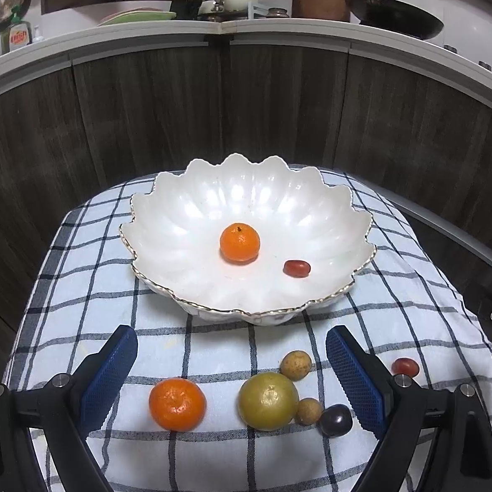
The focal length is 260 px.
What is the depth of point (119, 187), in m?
0.445
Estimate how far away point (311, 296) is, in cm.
25.1
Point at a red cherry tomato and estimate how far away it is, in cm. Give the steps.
Pixel: (296, 268)
Edges: (283, 267), (310, 270)
Span in the image = sqrt((310 - 283)^2 + (270 - 267)^2) = 27 px
Real span: about 3.1 cm
Depth = focal length * real span / span in the image = 260 * 3.1 / 27 = 29.9 cm
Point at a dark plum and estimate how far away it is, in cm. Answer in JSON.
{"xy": [336, 419], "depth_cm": 15.8}
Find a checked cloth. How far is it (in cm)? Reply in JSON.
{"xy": [218, 458], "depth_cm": 15.5}
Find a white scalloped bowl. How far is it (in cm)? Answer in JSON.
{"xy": [193, 208], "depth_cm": 35.7}
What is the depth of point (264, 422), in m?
0.156
